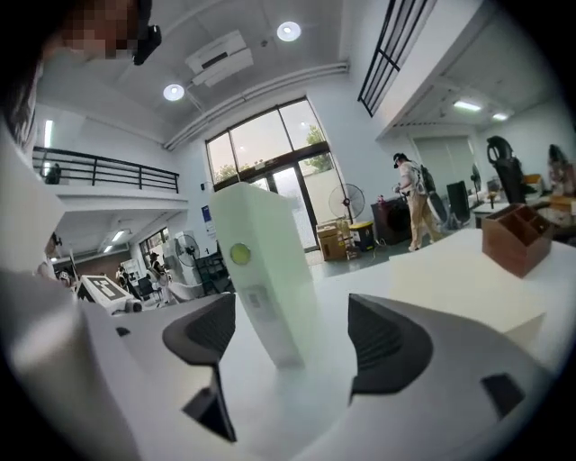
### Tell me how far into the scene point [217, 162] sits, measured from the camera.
I'd estimate 3619 mm.

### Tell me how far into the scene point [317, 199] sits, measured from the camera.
I'd estimate 3236 mm.

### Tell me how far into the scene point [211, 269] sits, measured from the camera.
I'd estimate 3410 mm.

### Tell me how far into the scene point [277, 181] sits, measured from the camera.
I'd estimate 3372 mm.

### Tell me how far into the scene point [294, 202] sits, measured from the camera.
I'd estimate 3338 mm.

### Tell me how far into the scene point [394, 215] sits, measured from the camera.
I'd estimate 2077 mm.

